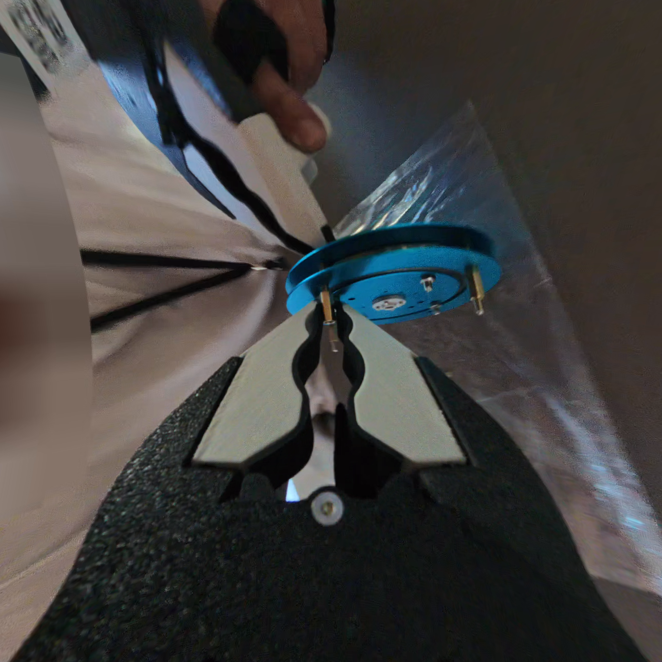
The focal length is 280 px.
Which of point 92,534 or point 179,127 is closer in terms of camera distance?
point 92,534

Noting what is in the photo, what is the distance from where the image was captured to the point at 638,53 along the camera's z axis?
0.117 metres

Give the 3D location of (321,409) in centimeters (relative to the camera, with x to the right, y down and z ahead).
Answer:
(-1.8, 15.6, 55.1)

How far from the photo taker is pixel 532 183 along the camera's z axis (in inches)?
5.98

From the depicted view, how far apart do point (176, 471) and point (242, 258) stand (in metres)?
0.365

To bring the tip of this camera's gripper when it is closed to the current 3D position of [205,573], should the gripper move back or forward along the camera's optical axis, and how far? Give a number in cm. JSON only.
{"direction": "back", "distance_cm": 10.9}

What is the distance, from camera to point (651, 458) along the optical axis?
0.491 feet

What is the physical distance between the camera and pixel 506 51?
0.144 m

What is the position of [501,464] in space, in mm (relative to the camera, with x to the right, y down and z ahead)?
(38, 30, 62)

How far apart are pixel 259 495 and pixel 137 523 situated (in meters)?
0.023

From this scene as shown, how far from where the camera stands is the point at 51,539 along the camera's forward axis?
0.238 metres

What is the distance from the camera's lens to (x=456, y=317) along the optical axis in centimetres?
20.3

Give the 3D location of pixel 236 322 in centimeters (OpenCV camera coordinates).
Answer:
(-12.4, -1.1, 36.6)

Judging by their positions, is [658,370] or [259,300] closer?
[658,370]

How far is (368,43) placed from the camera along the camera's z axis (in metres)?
0.189

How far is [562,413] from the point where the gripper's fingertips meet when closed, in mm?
161

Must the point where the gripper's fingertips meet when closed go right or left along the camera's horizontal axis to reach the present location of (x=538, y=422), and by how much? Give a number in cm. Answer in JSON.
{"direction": "right", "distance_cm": 13.9}

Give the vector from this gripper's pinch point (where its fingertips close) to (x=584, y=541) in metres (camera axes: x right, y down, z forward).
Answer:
(0.170, 0.156, 0.033)

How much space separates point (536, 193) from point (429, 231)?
9.2cm

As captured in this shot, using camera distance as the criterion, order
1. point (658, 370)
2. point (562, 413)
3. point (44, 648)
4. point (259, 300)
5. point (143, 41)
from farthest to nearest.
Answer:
point (259, 300) → point (562, 413) → point (658, 370) → point (143, 41) → point (44, 648)

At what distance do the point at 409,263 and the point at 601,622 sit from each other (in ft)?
0.345

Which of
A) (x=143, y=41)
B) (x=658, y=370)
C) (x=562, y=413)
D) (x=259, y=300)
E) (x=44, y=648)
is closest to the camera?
(x=44, y=648)

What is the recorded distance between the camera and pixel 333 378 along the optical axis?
1.072 feet

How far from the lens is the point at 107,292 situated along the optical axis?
0.284 metres

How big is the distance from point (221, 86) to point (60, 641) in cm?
14.9

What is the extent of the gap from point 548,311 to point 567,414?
66mm

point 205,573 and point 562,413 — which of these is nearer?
point 205,573
